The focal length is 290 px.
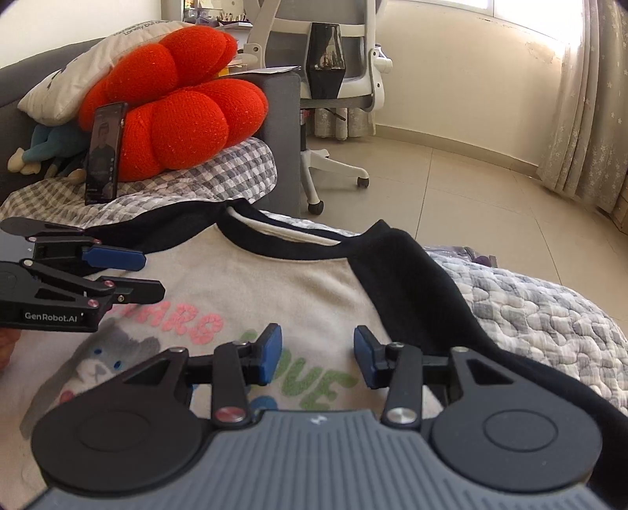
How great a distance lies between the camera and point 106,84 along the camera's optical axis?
0.343 metres

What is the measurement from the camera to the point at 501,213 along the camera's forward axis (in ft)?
3.793

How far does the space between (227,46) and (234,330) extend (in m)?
0.570

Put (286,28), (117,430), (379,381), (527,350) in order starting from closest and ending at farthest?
(117,430) < (379,381) < (527,350) < (286,28)

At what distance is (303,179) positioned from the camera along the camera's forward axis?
3.582ft

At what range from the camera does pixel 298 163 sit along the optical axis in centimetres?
84.1

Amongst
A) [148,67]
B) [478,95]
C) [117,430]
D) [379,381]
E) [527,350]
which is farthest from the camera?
[478,95]

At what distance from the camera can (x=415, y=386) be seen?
0.225 ft

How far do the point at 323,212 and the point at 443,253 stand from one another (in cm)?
57.9

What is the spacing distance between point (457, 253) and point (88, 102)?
880 mm

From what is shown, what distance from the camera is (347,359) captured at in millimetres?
154

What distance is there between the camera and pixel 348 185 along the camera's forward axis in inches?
50.44

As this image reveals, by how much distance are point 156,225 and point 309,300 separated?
0.589 feet

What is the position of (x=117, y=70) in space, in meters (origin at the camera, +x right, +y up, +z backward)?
(-0.338, 0.323, -0.328)

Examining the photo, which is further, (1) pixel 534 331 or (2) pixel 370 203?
(2) pixel 370 203

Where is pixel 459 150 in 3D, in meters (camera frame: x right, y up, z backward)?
(0.999, 0.763, -1.751)

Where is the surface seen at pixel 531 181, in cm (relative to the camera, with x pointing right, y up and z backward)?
(145.1, 53.3, -151.7)

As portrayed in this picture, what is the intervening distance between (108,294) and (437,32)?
214.5cm

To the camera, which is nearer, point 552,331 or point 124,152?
point 552,331

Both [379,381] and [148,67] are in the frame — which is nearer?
[379,381]

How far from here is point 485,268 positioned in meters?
0.241

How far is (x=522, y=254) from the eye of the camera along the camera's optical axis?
3.014ft

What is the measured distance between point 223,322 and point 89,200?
0.373 m
